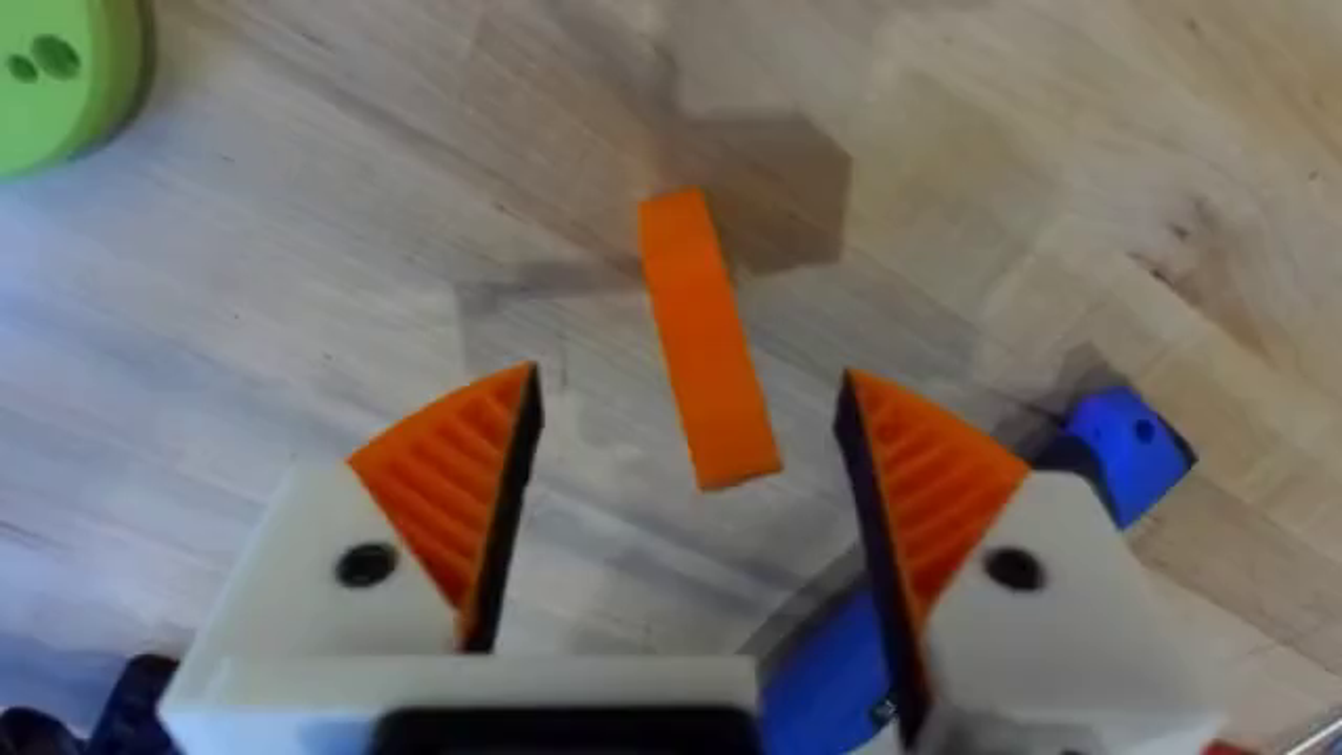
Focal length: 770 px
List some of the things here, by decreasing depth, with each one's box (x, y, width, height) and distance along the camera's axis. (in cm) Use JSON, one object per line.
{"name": "blue plastic tool", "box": [761, 388, 436, 367], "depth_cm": 29.9}
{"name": "green plastic object", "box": [0, 0, 147, 176], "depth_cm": 18.3}
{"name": "orange rectangular block", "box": [640, 189, 142, 302], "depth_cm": 17.3}

